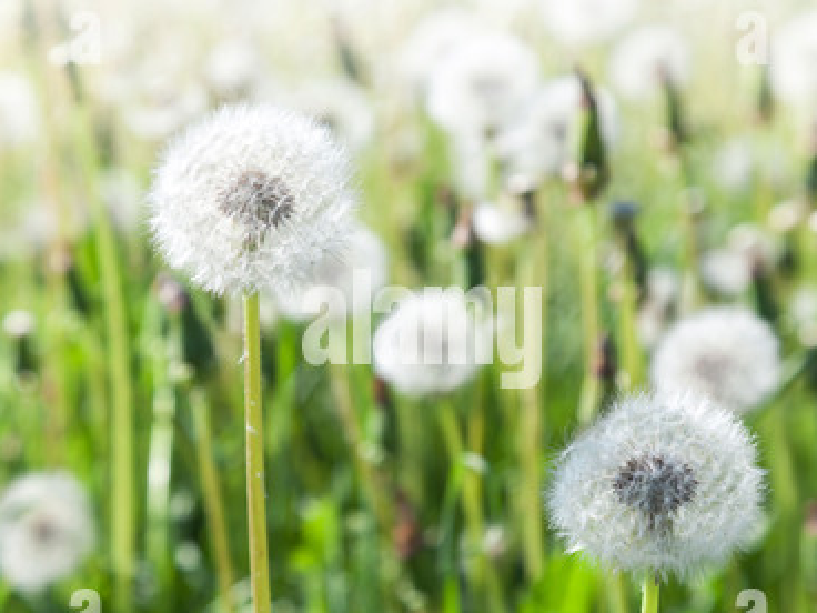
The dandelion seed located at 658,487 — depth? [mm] 429
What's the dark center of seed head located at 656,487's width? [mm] 17
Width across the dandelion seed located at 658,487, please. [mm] 46
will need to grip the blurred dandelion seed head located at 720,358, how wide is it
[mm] 40
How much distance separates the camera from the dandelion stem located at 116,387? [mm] 701
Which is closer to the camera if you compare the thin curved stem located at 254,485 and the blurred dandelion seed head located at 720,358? thin curved stem
